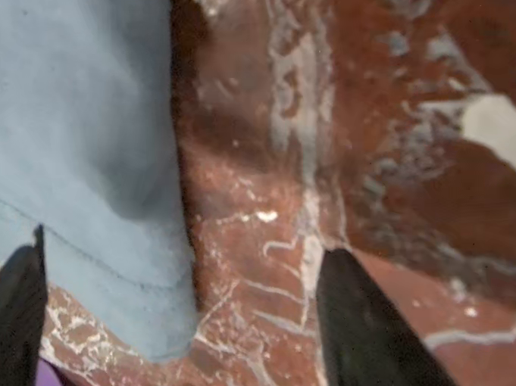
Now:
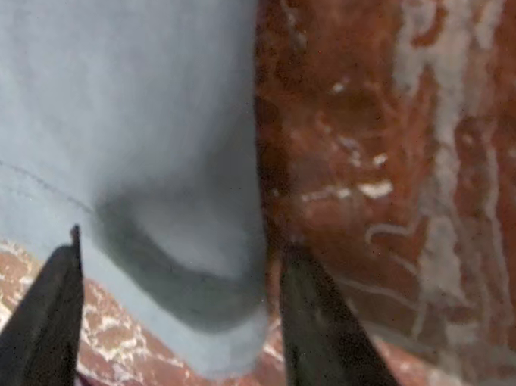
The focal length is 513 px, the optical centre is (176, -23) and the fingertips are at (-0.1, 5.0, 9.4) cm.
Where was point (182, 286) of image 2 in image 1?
[131, 291]
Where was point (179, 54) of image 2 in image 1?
[114, 126]
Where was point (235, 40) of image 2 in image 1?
[153, 118]
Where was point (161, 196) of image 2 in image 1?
[112, 223]
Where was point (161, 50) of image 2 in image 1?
[101, 122]
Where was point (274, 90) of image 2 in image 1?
[192, 143]
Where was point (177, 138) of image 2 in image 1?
[118, 182]
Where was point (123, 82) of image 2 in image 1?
[76, 141]
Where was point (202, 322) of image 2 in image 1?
[145, 318]
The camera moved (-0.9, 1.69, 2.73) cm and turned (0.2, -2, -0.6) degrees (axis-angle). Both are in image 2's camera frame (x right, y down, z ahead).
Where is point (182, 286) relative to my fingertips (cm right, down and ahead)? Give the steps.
Match in image 1: (131, 291)
Lens distortion: small
With the camera's turn undone = (131, 291) rotated by (-0.2, 2, 0.6) degrees = (146, 292)
Shift in x = 146 - 182 = -36 px
Pixels from centre = 146 - 176 = -30 px
Depth = (focal length * move right - pixels from centre * move ahead) / shift = (513 * (-0.9) - (-30) * 2.73) / (-36) = (-461.7 - (-81.9)) / (-36) = -379.8 / (-36) = 10.6 cm
Right of the camera ≈ 0.1 cm
Down from the camera ≈ 6.0 cm
Offset = (right, down, depth) - fingertips = (0.1, 6.0, 10.6) - (-0.1, 5.0, 9.4) = (0.2, 1.0, 1.2) cm
Is that point where the fingertips would close? maybe
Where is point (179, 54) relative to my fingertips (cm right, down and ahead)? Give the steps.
Match in image 1: (114, 126)
Lens distortion: small, but non-square pixels can throw off triangulation
Depth ≈ 7.8 cm
Right of the camera = (x - centre x) * depth / focal length = (179 - 176) * 7.8 / 513 = 0.0 cm
Down from the camera = (y - centre y) * depth / focal length = (54 - (-23)) * 7.8 / 513 = 1.2 cm
Offset = (right, down, depth) - fingertips = (0.0, 1.2, 7.8) - (-0.1, 5.0, 9.4) = (0.1, -3.8, -1.6) cm
Is that point where the fingertips would close? no
